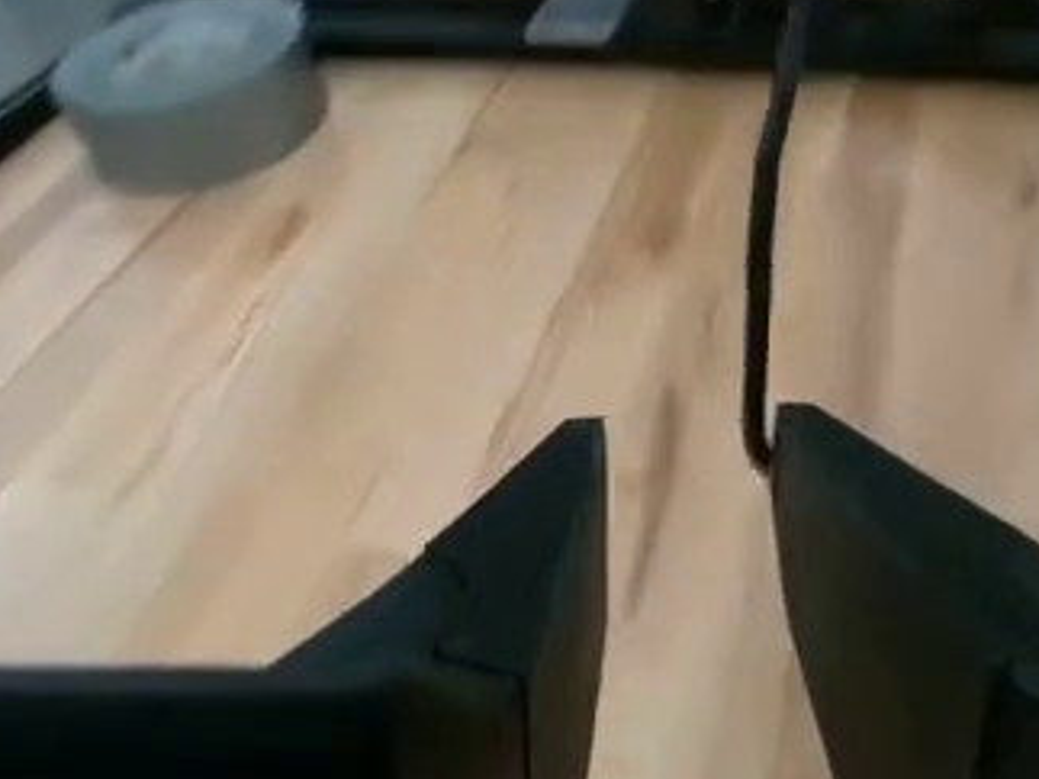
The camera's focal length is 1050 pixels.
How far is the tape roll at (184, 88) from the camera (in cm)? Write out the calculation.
Physical span ~ 12.6 cm
Opposite edges: (76, 124), (308, 58)
Apparent span = sqrt((308 - 76)**2 + (124 - 58)**2) = 241 px
Depth = focal length * physical span / apparent span = 1050 * 12.6 / 241 = 54.9 cm
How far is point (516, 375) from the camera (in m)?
0.425
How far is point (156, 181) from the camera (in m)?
0.560
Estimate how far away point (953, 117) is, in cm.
53.0
